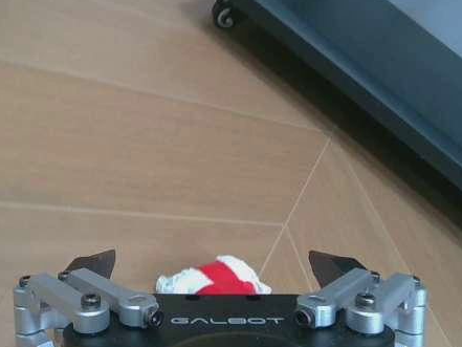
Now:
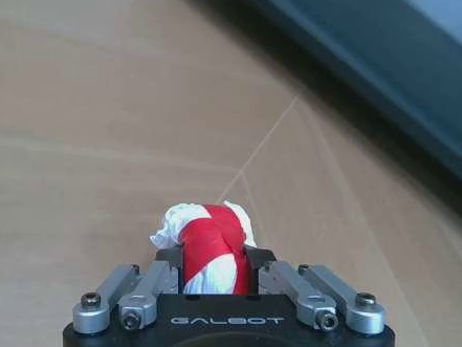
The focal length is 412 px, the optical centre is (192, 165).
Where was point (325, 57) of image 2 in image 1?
[362, 99]
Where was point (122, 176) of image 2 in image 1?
[167, 241]
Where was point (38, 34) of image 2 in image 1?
[71, 82]
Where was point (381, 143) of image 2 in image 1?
[414, 183]
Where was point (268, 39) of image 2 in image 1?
[295, 75]
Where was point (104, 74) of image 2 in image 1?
[140, 125]
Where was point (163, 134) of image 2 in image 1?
[205, 189]
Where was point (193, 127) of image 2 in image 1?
[233, 178]
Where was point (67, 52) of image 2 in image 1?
[102, 102]
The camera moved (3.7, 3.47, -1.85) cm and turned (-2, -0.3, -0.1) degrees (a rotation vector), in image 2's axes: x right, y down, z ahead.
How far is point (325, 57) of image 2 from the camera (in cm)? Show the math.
In image 1: (362, 99)
Lens distortion: small
With the camera's turn undone = (362, 99) rotated by (2, 0.3, 0.1) degrees = (366, 84)
Parallax in x = 366 - 325 = 41 px
Pixels from centre = 366 - 192 = 174 px
Depth = (focal length * move right - pixels from centre * move ahead) / parallax = (412 * 3.7 - 174 * (-1.85)) / 41 = (1524.4 - (-321.9)) / 41 = 1846.3 / 41 = 45.0 cm
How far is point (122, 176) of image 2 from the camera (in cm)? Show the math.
In image 1: (167, 241)
Lens distortion: small
With the camera's turn undone = (167, 241) rotated by (2, 0.3, 0.1) degrees = (169, 226)
Parallax in y = 226 - 176 = 50 px
Pixels from centre = 226 - 165 = 61 px
Depth = (focal length * move down - pixels from centre * move ahead) / parallax = (412 * 3.47 - 61 * (-1.85)) / 50 = (1429.64 - (-112.85)) / 50 = 1542.49 / 50 = 30.8 cm
